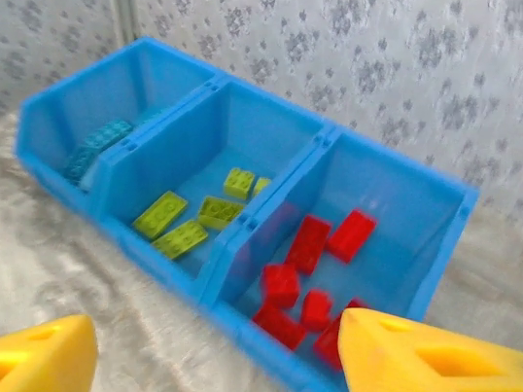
Q1. Suppose the red lego at pixel column 358, row 227 gets bumped leftward in the photo. Does that move it toward the centre?
A1. yes

Q2. To push the red lego at pixel column 358, row 227 out of the shot without it ever being centred, should the camera turn left or right?
A2. left

Q3. Does hugging the left side of the frame give less or more clearance from the studs-up green lego at pixel column 180, row 239 than hugging the right side?
A3. less

